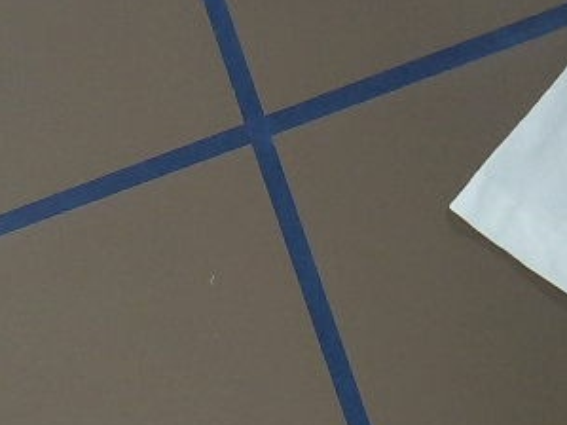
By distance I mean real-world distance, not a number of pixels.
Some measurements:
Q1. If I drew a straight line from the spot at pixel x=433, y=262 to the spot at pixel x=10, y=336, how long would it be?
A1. 0.204 m

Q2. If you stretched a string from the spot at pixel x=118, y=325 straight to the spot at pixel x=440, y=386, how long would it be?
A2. 0.152 m

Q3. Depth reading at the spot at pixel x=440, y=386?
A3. 0.396 m

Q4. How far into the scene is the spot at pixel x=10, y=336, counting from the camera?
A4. 0.417 m

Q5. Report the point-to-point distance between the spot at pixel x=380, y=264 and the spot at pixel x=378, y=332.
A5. 0.031 m

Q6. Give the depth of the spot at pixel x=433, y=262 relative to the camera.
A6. 0.403 m

